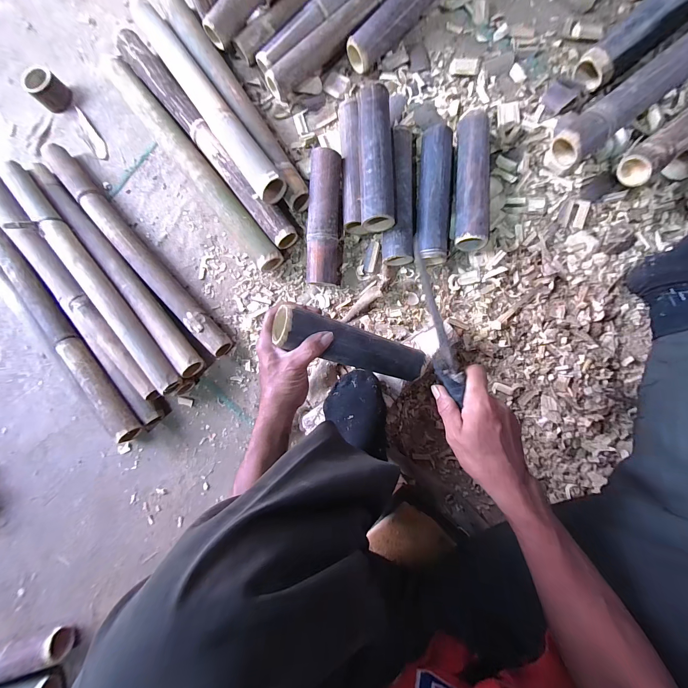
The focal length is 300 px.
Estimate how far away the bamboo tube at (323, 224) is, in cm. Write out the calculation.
Edge pixels: (325, 147), (324, 285)
Actual size ≈ 28.2 cm
Size in the image = √((325 - 324)² + (285 - 147)²) = 138 px
Depth = focal length · actual size / size in the image = 300 · 28.2 / 138 = 61.3 cm
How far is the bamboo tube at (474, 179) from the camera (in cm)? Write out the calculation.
Edge pixels: (472, 110), (471, 251)
Actual size ≈ 27.4 cm
Size in the image = √((472 - 471)² + (251 - 110)²) = 141 px
Depth = focal length · actual size / size in the image = 300 · 27.4 / 141 = 58.3 cm
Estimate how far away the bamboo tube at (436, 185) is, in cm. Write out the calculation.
Edge pixels: (437, 123), (431, 265)
Actual size ≈ 28.1 cm
Size in the image = √((437 - 431)² + (265 - 123)²) = 142 px
Depth = focal length · actual size / size in the image = 300 · 28.1 / 142 = 59.4 cm
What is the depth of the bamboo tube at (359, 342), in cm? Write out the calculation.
Edge pixels: (272, 323), (428, 362)
Actual size ≈ 24.4 cm
Size in the image = √((428 - 272)² + (362 - 323)²) = 161 px
Depth = focal length · actual size / size in the image = 300 · 24.4 / 161 = 45.5 cm
